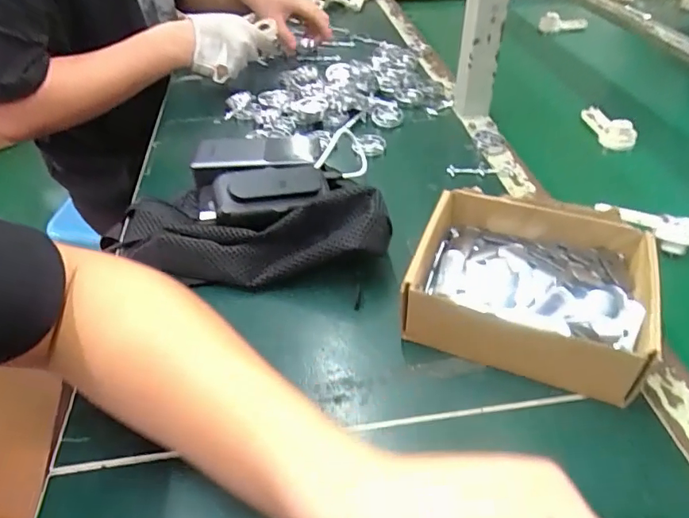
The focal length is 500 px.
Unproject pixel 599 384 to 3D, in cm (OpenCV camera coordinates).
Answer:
(17.2, 8.4, 33.7)

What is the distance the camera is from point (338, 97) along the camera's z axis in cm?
66.5

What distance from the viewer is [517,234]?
1.466 feet

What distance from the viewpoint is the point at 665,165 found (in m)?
0.762

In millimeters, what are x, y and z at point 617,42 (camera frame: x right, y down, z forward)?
(528, -419, 968)

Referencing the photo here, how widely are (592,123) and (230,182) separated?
0.505m

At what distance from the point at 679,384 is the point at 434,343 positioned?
0.172 metres

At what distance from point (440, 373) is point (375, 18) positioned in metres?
0.837

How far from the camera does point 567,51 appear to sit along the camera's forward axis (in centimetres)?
100.0

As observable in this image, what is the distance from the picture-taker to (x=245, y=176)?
458 mm

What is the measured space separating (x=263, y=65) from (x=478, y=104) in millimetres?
357

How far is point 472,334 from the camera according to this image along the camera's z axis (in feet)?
1.165

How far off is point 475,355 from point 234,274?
0.689 ft

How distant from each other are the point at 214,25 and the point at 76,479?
1.854 feet

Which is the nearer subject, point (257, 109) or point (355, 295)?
point (355, 295)

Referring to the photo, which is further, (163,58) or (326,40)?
(326,40)

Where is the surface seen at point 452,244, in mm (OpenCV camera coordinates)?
(95, -13, 439)

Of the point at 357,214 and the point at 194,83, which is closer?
the point at 357,214

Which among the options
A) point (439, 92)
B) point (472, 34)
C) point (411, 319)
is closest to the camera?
point (411, 319)

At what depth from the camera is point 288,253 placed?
16.94 inches

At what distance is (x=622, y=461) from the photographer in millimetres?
317

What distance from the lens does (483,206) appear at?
444 mm

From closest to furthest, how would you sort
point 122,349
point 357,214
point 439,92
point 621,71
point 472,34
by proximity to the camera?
point 122,349
point 357,214
point 472,34
point 439,92
point 621,71
